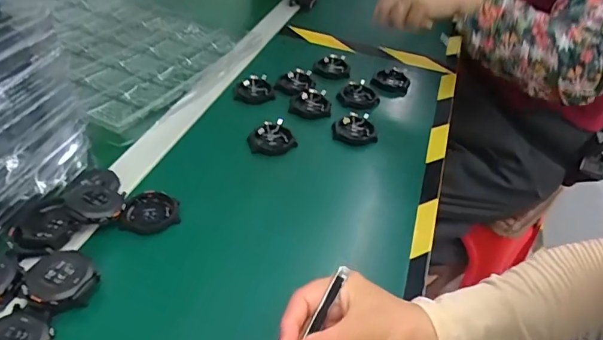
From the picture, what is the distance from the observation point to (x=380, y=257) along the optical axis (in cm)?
75.3

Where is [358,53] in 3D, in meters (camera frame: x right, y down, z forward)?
(0.098, -0.202, 0.788)

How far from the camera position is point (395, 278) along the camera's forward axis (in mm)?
766

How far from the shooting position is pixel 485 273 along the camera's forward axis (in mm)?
1109

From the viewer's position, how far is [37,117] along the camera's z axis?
0.425 m

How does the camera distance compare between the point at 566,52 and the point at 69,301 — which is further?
the point at 566,52

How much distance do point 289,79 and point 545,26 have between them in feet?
1.179

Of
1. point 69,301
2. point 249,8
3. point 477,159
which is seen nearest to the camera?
point 69,301

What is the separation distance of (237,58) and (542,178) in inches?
24.44

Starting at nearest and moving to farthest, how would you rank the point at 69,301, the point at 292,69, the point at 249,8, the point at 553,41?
1. the point at 69,301
2. the point at 553,41
3. the point at 292,69
4. the point at 249,8

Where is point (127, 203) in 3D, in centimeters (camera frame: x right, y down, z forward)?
(-16.6, 3.2, 43.5)

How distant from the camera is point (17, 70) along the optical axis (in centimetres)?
39.4

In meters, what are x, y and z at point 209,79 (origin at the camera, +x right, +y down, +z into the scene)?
(-0.133, -0.130, 0.653)

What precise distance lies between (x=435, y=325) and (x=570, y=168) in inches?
28.06

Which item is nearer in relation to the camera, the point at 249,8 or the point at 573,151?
the point at 573,151

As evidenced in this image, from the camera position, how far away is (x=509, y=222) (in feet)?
3.164

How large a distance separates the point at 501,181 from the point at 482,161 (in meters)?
0.055

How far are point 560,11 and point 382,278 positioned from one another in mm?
482

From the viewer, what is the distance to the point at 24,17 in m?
0.392

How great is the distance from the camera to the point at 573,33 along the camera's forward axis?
58.8 centimetres

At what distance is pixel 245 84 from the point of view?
0.646 m

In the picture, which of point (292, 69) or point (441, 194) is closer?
point (292, 69)

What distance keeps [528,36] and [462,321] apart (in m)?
0.436
